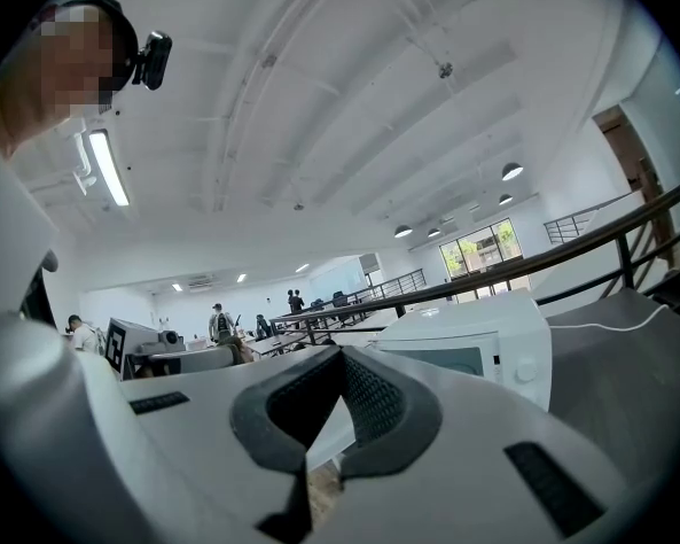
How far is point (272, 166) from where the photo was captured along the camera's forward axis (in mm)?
2979

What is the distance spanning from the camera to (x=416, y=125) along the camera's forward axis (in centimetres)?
267.2

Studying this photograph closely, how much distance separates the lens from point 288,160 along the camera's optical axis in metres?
2.95

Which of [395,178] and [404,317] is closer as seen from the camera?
[404,317]

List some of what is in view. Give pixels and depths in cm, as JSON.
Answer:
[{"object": "microwave", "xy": [471, 343], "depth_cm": 31.2}]

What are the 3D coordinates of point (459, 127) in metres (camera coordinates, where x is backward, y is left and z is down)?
(-2.706, -2.693, -3.226)

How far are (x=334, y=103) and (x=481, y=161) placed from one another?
470.3 centimetres

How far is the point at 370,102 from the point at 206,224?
158.39 inches

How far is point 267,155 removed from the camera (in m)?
2.67

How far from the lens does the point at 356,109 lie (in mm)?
2218

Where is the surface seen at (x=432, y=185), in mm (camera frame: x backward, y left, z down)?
(-4801, -2994, -2773)

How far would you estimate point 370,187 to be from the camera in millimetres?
4618

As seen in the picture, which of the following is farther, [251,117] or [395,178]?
[395,178]

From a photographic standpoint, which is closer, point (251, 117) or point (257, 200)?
point (251, 117)

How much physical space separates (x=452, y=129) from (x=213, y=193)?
526.3 centimetres

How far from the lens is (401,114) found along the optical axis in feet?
7.99

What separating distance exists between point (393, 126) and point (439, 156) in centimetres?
176.9

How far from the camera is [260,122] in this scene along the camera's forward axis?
196.5 cm
